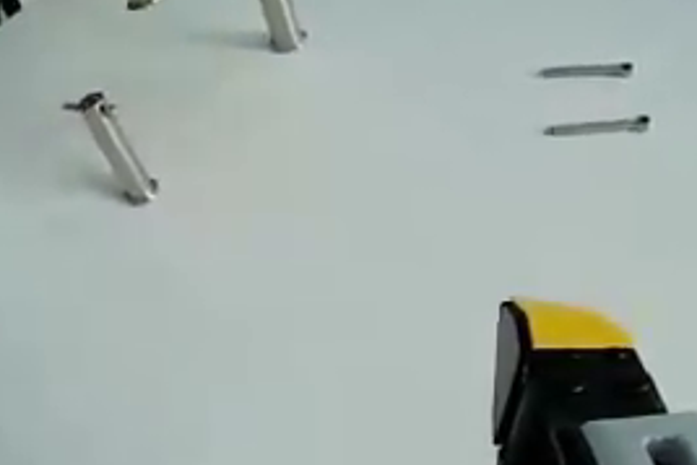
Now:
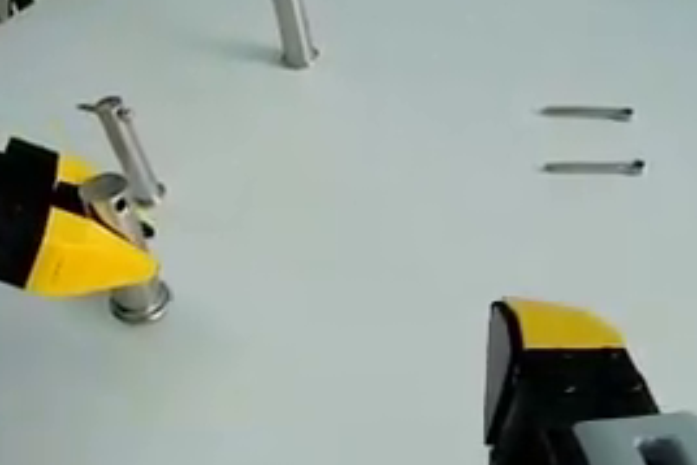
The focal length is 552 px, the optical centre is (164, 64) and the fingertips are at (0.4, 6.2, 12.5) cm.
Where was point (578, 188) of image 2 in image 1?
[579, 150]
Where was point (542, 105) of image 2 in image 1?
[537, 67]
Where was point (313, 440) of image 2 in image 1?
[323, 435]
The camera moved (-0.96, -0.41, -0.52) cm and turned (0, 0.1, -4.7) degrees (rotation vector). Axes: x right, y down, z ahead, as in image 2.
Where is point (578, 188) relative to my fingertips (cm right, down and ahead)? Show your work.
In image 1: (579, 150)
Lens distortion: too large to triangulate
Depth by eye ≈ 19.0 cm
Right of the camera ≈ 18.4 cm
Down from the camera ≈ 5.5 cm
From the fingertips = (right, down, depth) - fingertips = (18.4, 5.5, 19.0) - (0.4, 6.2, 12.5) = (18.0, -0.7, 6.5) cm
Is that point where the fingertips would close? no
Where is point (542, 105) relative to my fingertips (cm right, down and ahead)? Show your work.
In image 1: (537, 67)
Lens distortion: too large to triangulate
Depth by eye ≈ 24.2 cm
Right of the camera ≈ 20.0 cm
Down from the camera ≈ 2.2 cm
From the fingertips = (right, down, depth) - fingertips = (20.0, 2.2, 24.2) - (0.4, 6.2, 12.5) = (19.6, -4.0, 11.7) cm
Is that point where the fingertips would close? no
